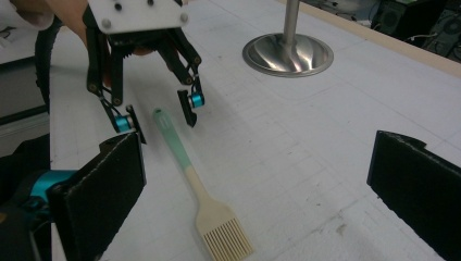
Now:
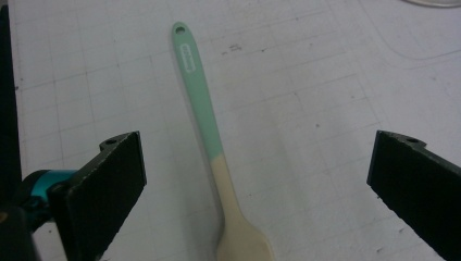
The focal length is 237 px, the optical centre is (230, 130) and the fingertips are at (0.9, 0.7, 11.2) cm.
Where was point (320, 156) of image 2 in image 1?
[255, 156]
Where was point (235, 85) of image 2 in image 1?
[195, 131]
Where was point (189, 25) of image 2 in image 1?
[164, 109]
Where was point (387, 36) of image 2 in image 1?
[280, 93]
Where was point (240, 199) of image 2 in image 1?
[208, 190]
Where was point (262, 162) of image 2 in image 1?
[219, 166]
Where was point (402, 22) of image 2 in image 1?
[286, 85]
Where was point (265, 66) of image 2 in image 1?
[212, 119]
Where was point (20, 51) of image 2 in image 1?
[55, 141]
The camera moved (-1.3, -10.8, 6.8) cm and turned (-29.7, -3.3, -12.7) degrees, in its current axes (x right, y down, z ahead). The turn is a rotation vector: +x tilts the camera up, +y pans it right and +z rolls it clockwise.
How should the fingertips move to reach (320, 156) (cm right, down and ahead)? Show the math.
Match in image 1: (255, 156)
Lens distortion: small
Corrected for the turn = (255, 156) rotated by (29.7, 3.3, 12.7) degrees = (279, 35)
Shift in y = 35 - 156 = -121 px
Pixels from centre = 35 - 130 = -95 px
Depth = (focal length × move down - pixels from centre × move ahead) / shift = (237 × (-10.8) - (-95) × 6.8) / (-121) = (-2559.6 - (-646)) / (-121) = -1913.6 / (-121) = 15.8 cm
Right of the camera = (x - centre x) × depth / focal length = (320 - 230) × 15.8 / 237 = 6.0 cm
Down from the camera = (y - centre y) × depth / focal length = (156 - 130) × 15.8 / 237 = 1.7 cm
Offset = (right, down, depth) - fingertips = (6.0, 1.7, 15.8) - (0.9, 0.7, 11.2) = (5.1, 1.0, 4.6) cm
Between the fingers? no
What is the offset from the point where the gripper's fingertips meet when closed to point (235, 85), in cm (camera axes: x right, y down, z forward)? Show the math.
Match in image 1: (195, 131)
Lens distortion: small
Corrected for the turn = (195, 131) rotated by (29.7, 3.3, 12.7) degrees = (221, -10)
Shift in y = -10 - 85 = -95 px
Pixels from centre = -10 - 130 = -140 px
Depth = (focal length × move down - pixels from centre × move ahead) / shift = (237 × (-10.8) - (-140) × 6.8) / (-95) = (-2559.6 - (-952)) / (-95) = -1607.6 / (-95) = 16.9 cm
Right of the camera = (x - centre x) × depth / focal length = (235 - 230) × 16.9 / 237 = 0.4 cm
Down from the camera = (y - centre y) × depth / focal length = (85 - 130) × 16.9 / 237 = -3.2 cm
Offset = (right, down, depth) - fingertips = (0.4, -3.2, 16.9) - (0.9, 0.7, 11.2) = (-0.5, -3.9, 5.7) cm
Between the fingers? no
